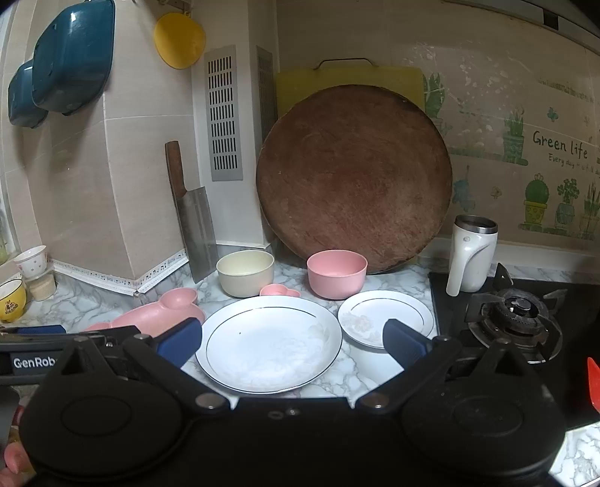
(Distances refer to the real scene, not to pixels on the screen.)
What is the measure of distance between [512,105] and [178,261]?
2.763 feet

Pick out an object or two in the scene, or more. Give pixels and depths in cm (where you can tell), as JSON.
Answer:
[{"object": "large white plate", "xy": [269, 347], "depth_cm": 38.6}, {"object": "pink bear-shaped plate", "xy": [161, 313], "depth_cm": 45.3}, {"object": "marble counter", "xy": [360, 375], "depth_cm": 33.5}, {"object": "gas burner", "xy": [516, 317], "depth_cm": 32.5}, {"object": "tiny pink dish", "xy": [279, 290]}, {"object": "small white plate", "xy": [390, 313]}]

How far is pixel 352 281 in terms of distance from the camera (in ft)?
1.567

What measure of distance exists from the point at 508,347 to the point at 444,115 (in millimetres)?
614

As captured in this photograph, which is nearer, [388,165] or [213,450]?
[213,450]

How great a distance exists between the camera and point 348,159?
0.482 meters

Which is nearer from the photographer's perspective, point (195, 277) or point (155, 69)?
point (155, 69)

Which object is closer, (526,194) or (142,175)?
(142,175)

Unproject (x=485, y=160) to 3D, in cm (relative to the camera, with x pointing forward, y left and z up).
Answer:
(50.9, -44.1, 22.0)

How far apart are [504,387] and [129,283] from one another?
0.545 metres

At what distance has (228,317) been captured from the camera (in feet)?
1.401

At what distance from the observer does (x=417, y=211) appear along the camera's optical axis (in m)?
0.496

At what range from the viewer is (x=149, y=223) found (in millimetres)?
471

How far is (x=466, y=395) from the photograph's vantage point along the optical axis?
0.167 ft

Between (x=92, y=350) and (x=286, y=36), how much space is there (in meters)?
0.731

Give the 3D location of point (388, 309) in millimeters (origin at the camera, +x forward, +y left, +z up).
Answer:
(452, -160, -93)

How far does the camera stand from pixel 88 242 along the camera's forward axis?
462 millimetres

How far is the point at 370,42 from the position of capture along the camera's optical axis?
0.482 meters
